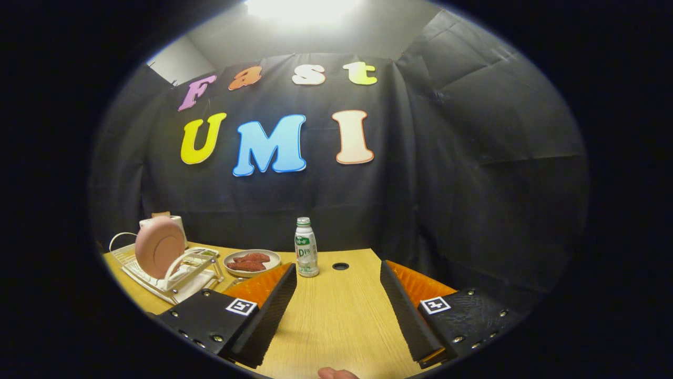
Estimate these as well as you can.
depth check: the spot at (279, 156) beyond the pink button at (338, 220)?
no pink button in view
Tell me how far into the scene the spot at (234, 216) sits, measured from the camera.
roughly 64.9 cm
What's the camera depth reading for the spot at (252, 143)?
roughly 66.5 cm
